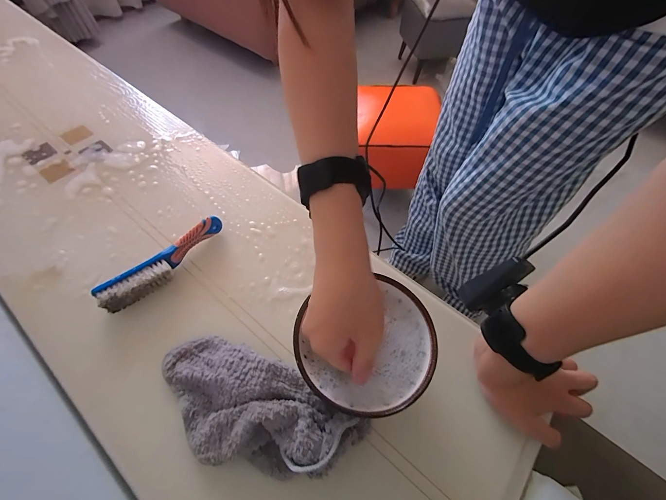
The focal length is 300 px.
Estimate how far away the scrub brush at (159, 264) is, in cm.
36.7
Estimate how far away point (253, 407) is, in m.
0.258
